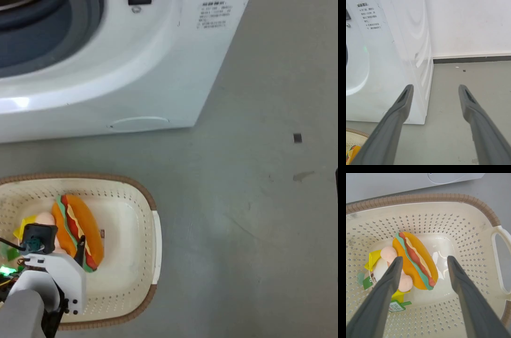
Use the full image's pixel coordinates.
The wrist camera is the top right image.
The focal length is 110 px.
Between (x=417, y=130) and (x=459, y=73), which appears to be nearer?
(x=417, y=130)

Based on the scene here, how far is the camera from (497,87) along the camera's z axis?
0.63 m

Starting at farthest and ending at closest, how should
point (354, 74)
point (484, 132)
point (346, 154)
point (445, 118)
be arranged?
point (445, 118) > point (346, 154) > point (354, 74) > point (484, 132)

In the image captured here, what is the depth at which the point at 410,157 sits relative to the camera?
1.484 ft

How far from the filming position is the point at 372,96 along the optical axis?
40.2cm

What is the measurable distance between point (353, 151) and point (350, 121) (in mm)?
242

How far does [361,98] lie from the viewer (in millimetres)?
416

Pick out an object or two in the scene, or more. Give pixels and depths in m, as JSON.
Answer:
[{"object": "washing machine", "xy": [379, 57], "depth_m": 0.278}]

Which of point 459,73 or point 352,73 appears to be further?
point 459,73

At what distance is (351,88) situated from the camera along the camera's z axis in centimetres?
40.8

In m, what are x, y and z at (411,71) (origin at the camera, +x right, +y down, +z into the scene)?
(-0.053, -0.035, 0.352)

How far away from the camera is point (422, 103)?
487 millimetres

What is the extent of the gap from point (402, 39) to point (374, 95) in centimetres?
22.3

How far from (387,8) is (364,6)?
1.58 inches

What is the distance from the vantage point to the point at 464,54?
0.79 metres

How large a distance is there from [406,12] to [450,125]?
480mm

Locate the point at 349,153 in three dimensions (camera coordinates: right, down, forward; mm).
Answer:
(-288, 261, 412)

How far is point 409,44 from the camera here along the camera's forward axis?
0.34 m
